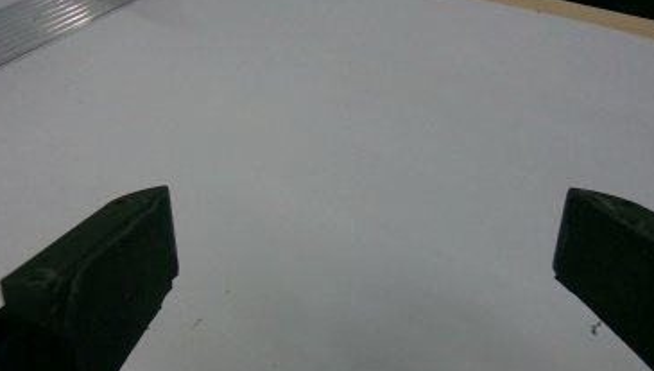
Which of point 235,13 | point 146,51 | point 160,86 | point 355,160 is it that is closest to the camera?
point 355,160

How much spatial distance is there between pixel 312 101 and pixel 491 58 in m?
0.15

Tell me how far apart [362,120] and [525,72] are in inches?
5.60

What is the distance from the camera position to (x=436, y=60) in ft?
1.03

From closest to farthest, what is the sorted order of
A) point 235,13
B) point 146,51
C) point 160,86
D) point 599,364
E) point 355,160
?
1. point 599,364
2. point 355,160
3. point 160,86
4. point 146,51
5. point 235,13

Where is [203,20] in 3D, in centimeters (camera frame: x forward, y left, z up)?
(35.8, 11.5, 15.4)

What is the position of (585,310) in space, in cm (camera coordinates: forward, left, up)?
(18.4, -12.2, -5.9)

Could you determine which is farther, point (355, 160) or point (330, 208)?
point (355, 160)

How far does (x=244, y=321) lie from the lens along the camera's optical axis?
184 mm

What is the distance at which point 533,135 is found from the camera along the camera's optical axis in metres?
0.26

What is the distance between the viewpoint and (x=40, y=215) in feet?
0.73

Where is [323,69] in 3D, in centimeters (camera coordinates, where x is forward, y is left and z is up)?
(30.8, 0.3, 9.3)

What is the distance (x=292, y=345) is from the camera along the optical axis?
0.18 meters

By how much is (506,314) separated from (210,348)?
0.14m

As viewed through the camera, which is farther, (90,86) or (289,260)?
(90,86)

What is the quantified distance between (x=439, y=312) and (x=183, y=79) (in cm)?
24.8

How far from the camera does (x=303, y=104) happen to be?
0.28m

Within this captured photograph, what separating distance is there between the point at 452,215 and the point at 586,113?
0.14 metres

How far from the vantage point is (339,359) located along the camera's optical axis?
0.567 feet

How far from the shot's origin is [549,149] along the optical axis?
0.819 ft

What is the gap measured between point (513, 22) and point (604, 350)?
0.29 meters

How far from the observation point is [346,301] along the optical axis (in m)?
0.19
